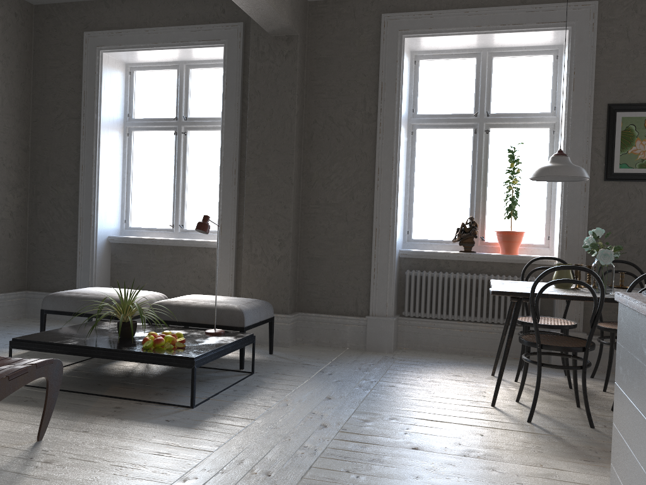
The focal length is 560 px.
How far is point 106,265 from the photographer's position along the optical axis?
19.2ft

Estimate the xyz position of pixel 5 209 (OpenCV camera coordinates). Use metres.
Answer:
(-3.45, -0.33, 5.65)

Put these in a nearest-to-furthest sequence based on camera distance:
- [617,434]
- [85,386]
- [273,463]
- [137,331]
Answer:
1. [617,434]
2. [273,463]
3. [85,386]
4. [137,331]

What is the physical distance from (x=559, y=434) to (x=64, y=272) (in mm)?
5002

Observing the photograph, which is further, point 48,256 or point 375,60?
point 48,256

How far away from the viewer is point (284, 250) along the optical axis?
16.4ft

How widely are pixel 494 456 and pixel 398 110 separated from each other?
3113 mm

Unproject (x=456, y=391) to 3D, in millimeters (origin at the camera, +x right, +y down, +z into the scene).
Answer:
(740, 1006, 3785)

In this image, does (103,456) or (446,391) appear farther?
(446,391)

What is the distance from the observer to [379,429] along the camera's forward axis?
3.00 m

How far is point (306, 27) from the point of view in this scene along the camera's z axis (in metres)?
5.12

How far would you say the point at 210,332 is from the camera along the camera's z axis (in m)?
3.92

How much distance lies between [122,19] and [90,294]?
9.44ft

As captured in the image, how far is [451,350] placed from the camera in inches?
197

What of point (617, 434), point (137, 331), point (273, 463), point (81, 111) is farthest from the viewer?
point (81, 111)

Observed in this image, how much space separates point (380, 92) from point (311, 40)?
2.73 feet

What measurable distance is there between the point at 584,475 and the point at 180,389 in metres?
2.39

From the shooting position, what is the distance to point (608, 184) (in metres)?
4.49

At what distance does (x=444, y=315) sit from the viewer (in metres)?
4.94

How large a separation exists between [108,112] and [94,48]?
636 mm

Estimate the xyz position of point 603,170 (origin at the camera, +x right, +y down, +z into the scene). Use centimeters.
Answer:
(207, -58, 450)

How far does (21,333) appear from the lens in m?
5.13

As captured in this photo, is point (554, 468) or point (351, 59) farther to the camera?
point (351, 59)
